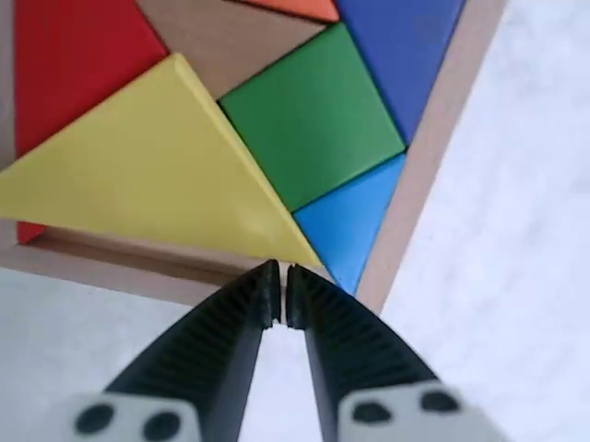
Looking at the spot at 458,281 and the yellow triangle at 158,175, what sits nearer the lens is the yellow triangle at 158,175.
The range from the camera to the green square at 309,125 is 10.5 centimetres.
The camera sees the light blue triangle at 351,226 at a depth of 11.7 centimetres.
The estimated depth of the spot at 22,108 from the camera is 10.7 centimetres.
A straight line from the light blue triangle at 351,226 to the green square at 309,125 would be 3.1 centimetres long.
